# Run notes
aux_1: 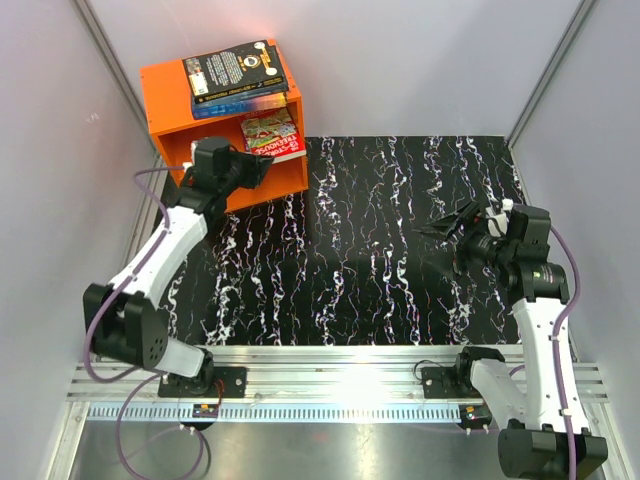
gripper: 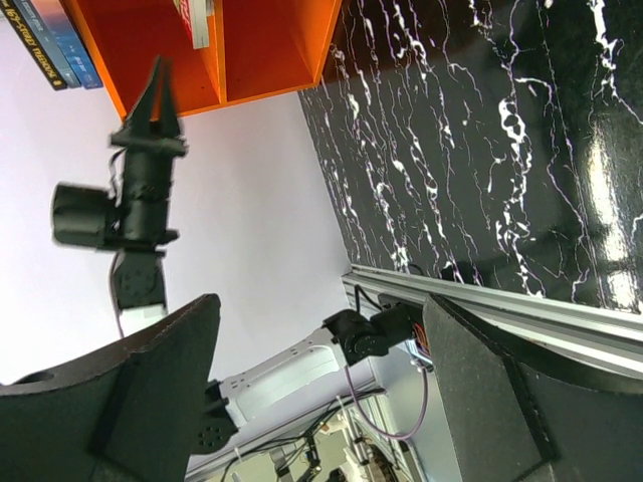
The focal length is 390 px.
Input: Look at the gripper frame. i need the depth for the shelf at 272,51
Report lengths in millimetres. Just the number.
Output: 708
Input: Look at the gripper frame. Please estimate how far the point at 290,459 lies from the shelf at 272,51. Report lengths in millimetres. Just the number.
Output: 907
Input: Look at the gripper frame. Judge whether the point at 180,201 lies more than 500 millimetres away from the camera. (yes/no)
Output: yes
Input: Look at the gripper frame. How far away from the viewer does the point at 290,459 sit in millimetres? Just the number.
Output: 952
